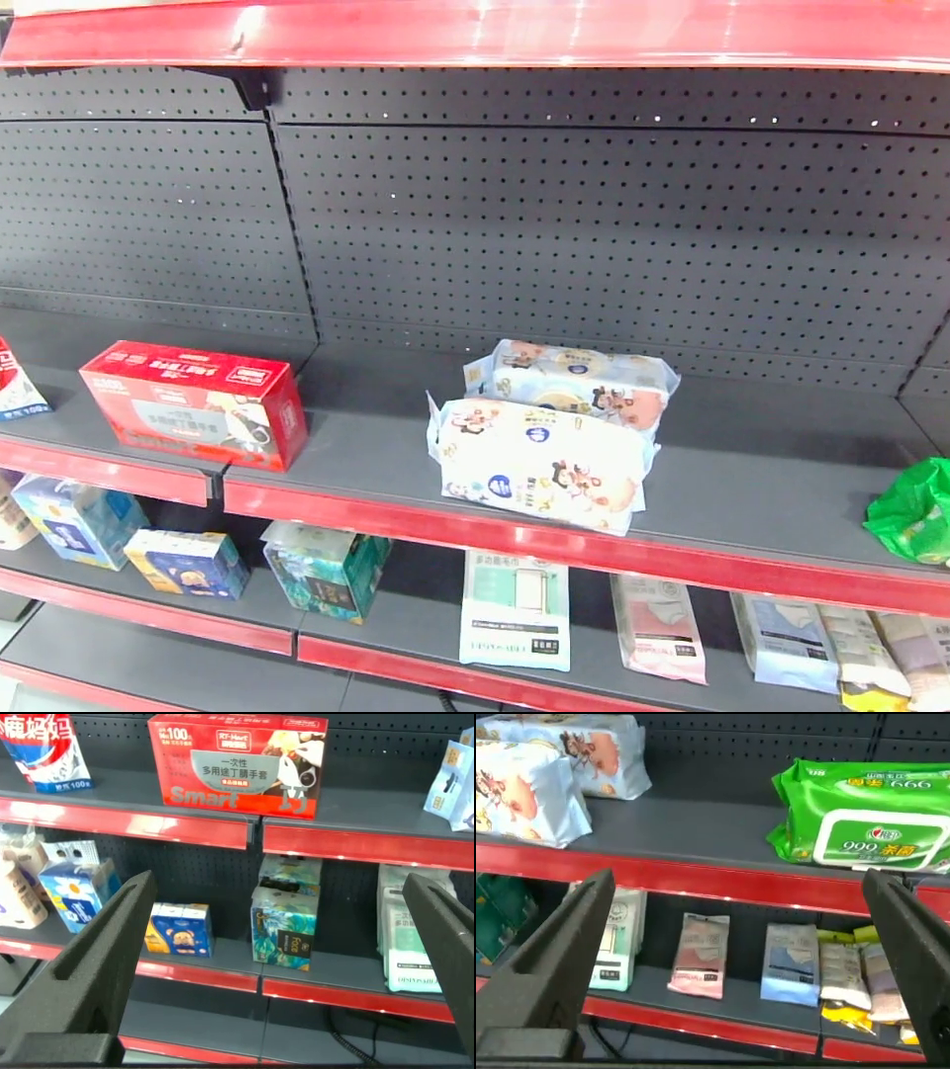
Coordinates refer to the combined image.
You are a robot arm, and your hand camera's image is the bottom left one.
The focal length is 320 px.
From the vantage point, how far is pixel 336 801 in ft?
1.69

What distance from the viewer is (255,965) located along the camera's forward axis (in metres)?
0.75

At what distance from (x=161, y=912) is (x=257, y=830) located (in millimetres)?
314

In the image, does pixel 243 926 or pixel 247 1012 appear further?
pixel 247 1012

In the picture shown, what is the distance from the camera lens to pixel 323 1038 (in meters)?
0.96

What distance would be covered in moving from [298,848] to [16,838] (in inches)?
28.34

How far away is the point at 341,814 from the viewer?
48.3cm

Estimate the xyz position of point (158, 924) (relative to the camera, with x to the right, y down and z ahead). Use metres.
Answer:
(-0.165, 0.071, 0.711)

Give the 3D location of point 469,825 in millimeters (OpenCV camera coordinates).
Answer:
(316, -89, 420)

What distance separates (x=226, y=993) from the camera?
42.34 inches

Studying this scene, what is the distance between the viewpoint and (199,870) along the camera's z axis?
94.1 cm

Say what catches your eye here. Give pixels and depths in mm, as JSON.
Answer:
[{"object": "red box", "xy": [238, 763], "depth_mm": 447}]

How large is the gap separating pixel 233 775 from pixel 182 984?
2.697 feet

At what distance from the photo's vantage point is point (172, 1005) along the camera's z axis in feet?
3.46

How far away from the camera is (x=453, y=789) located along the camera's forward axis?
1.428 ft

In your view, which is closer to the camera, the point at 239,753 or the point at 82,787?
the point at 239,753

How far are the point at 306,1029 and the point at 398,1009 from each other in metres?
0.37
